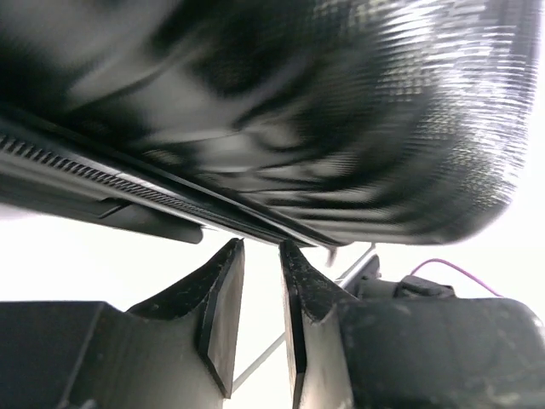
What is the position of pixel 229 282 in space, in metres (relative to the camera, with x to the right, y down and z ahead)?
(-0.014, 0.023, 0.104)

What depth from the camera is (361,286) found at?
21.07 inches

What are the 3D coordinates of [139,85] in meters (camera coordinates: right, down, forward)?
(-0.027, -0.024, 0.066)

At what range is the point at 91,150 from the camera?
8.5 centimetres

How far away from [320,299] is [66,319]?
0.061 m

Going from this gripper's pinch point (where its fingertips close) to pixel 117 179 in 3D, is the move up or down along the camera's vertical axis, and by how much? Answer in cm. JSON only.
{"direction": "up", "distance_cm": 2.4}

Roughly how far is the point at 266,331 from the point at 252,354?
1.08 inches

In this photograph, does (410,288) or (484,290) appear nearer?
(410,288)

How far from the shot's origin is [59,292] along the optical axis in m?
0.193

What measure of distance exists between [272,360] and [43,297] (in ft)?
0.788

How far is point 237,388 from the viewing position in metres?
0.314

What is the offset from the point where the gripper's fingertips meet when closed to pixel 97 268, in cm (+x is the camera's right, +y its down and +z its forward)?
(-10.7, 2.2, 6.1)

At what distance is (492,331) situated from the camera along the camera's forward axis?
3.3cm

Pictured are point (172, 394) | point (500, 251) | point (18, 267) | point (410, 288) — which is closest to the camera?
point (172, 394)

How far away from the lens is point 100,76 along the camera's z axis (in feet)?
0.213

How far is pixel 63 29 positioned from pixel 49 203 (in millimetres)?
64

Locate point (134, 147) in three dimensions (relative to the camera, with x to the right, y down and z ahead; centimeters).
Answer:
(-3.7, -1.6, 8.8)

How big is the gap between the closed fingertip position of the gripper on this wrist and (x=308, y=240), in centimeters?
2.2

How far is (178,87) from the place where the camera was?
6.6 cm

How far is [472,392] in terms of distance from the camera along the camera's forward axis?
0.030m

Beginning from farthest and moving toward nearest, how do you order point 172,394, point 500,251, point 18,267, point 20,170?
point 500,251 → point 18,267 → point 20,170 → point 172,394

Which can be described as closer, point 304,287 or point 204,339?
point 204,339

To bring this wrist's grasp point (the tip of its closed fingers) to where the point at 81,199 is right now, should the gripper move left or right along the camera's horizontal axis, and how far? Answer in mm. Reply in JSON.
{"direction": "left", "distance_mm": 58}

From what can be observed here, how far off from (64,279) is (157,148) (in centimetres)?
15.4

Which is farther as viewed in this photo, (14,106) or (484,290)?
(484,290)

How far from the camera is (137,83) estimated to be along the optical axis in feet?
0.217
